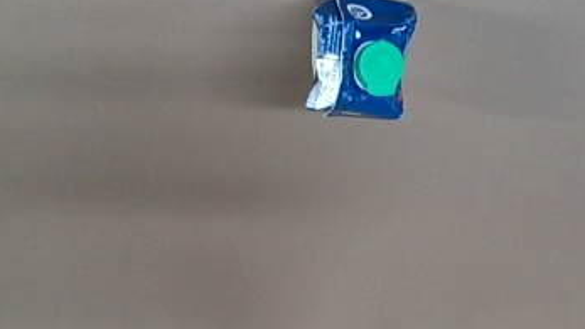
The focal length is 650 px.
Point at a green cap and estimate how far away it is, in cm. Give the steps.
Pixel: (378, 63)
Edges: (379, 41), (379, 95)
Size in the image = 95 − 41 = 54 px
Physical size ≈ 3.4 cm
Distance from the camera = focal length × physical size / size in the image = 650 × 3.4 / 54 = 40.9 cm
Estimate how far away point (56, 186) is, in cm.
68.0
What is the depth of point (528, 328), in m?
0.701
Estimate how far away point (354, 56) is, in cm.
41.5
